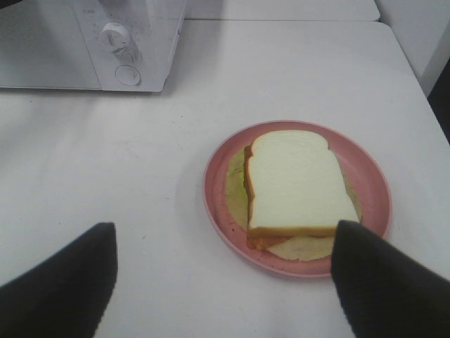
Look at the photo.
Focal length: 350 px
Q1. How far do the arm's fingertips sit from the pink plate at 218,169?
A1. 31.2 centimetres

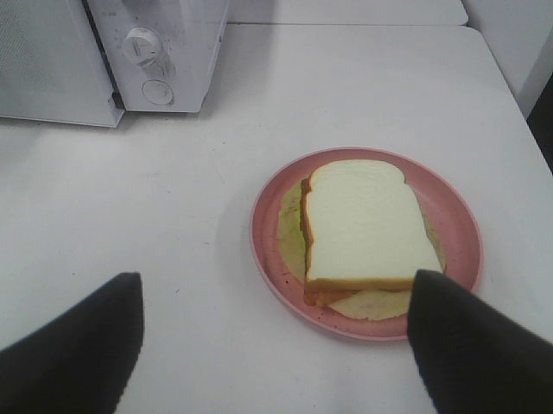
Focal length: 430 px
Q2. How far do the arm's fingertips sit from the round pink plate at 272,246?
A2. 29.3 centimetres

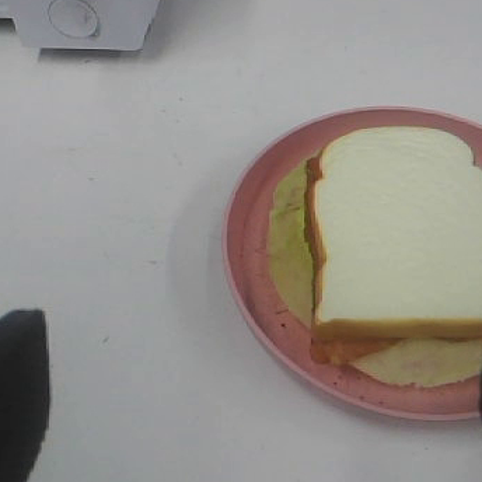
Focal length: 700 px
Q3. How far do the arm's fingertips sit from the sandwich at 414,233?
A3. 26.6 centimetres

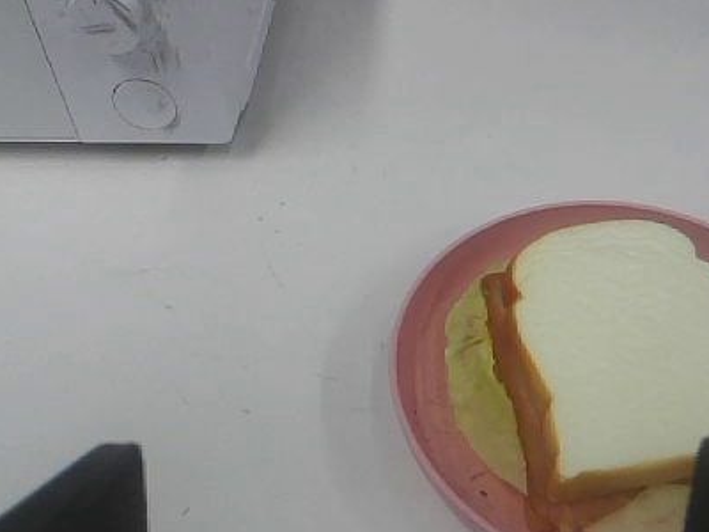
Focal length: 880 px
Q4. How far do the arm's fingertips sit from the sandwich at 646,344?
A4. 28.3 centimetres

